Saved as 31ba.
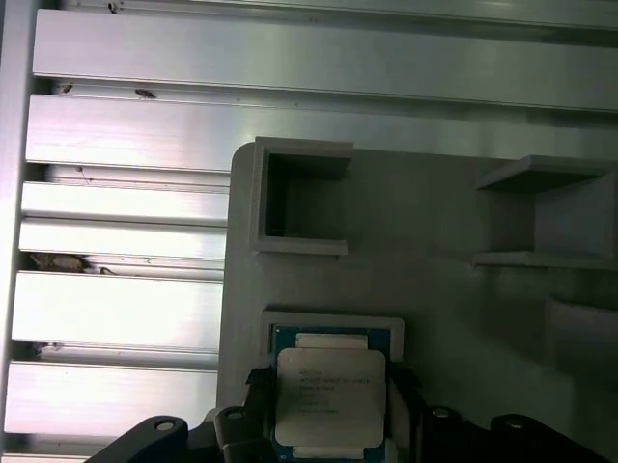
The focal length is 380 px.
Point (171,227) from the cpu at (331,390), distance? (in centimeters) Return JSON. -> {"answer_cm": 9.8}
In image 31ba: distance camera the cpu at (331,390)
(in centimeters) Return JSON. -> {"answer_cm": 14.3}
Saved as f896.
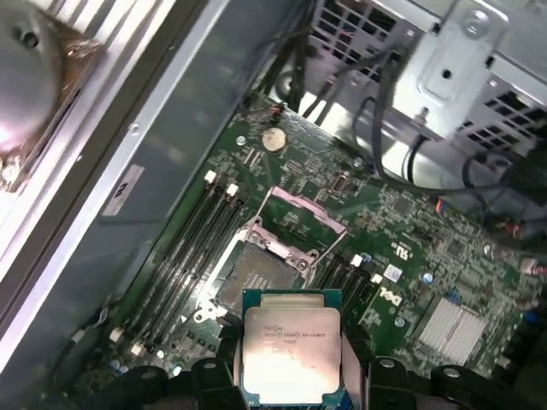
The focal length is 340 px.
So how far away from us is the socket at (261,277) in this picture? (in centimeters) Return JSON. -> {"answer_cm": 28.4}
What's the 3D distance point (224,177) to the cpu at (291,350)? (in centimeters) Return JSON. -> {"answer_cm": 17.1}
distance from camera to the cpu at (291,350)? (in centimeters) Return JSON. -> {"answer_cm": 14.5}
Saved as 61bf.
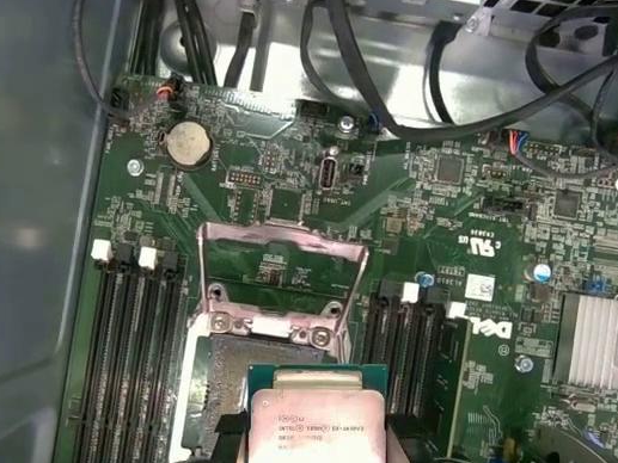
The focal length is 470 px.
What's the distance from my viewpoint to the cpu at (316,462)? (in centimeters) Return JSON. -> {"answer_cm": 14.2}
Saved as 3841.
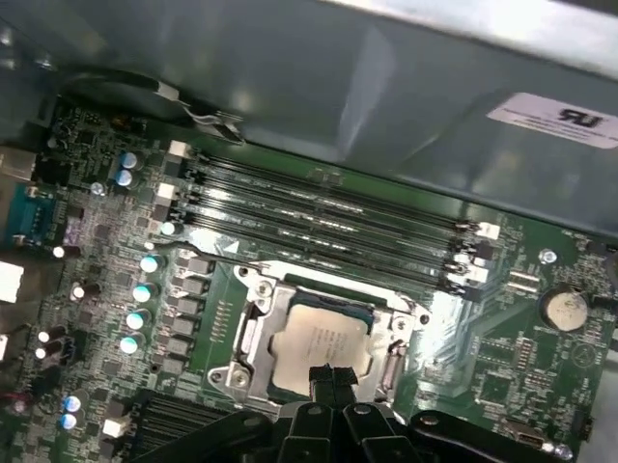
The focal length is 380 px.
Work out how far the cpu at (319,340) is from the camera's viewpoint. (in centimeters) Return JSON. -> {"answer_cm": 18.8}
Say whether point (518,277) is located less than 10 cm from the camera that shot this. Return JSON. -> {"answer": false}
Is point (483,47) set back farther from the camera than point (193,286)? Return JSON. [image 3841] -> {"answer": false}
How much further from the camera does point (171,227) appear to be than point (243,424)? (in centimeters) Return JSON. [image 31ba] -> {"answer_cm": 7.0}
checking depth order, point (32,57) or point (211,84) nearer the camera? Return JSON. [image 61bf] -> {"answer": "point (32,57)"}
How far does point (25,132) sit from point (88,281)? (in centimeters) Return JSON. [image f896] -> {"answer_cm": 17.8}
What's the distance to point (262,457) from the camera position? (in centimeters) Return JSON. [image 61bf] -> {"answer_cm": 14.0}
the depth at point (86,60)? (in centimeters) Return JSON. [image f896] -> {"answer_cm": 30.5}
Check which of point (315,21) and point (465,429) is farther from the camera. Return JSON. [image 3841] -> {"answer": "point (465,429)"}
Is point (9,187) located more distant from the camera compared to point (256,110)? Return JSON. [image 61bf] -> {"answer": false}
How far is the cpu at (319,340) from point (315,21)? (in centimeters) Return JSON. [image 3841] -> {"answer_cm": 14.6}
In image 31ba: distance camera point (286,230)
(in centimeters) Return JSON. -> {"answer_cm": 16.5}
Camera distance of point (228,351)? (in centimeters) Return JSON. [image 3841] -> {"answer_cm": 19.6}
